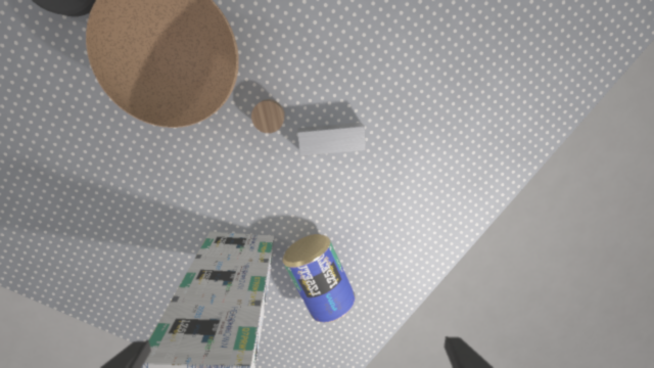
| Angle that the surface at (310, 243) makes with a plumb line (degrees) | 0° |
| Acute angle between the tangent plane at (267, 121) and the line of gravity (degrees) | 90° |
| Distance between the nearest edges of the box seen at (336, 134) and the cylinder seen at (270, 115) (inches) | 0.8 inches |
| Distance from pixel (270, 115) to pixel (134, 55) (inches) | 6.9 inches |
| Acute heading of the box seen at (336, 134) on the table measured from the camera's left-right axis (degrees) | 5° |
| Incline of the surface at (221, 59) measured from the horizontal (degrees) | 36° |
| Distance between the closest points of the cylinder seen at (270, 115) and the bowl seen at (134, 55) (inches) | 1.4 inches |
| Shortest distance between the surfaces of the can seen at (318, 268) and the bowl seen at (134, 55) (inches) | 8.5 inches |
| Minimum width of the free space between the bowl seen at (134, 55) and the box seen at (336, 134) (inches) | 3.7 inches |
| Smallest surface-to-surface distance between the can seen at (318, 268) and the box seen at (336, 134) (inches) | 4.8 inches |
